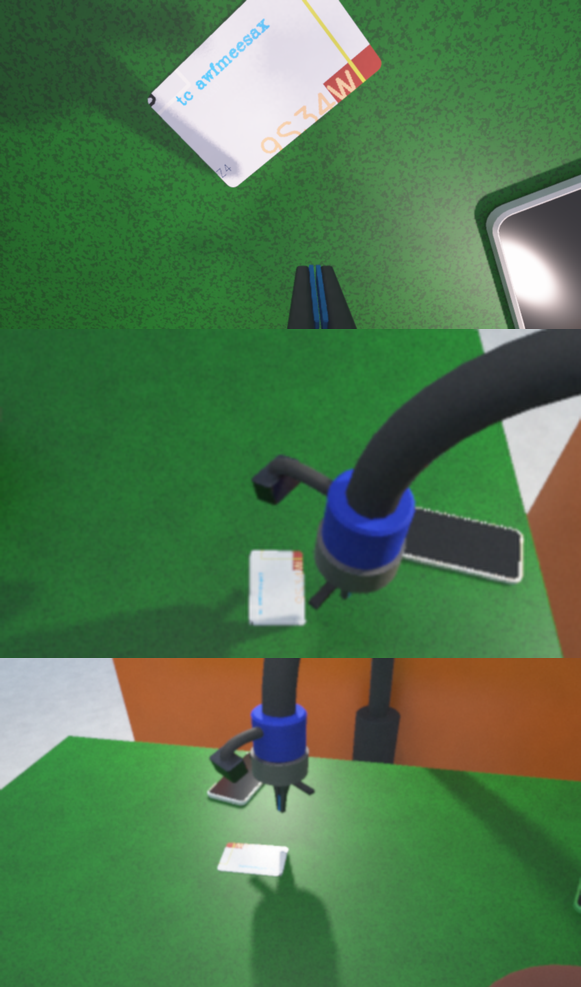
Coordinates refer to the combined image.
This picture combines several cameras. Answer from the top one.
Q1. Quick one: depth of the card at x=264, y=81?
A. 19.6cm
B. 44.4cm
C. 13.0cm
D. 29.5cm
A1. C.

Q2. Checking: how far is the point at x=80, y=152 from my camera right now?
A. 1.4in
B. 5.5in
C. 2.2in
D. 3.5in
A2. B.

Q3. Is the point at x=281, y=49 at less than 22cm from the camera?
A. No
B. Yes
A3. B.

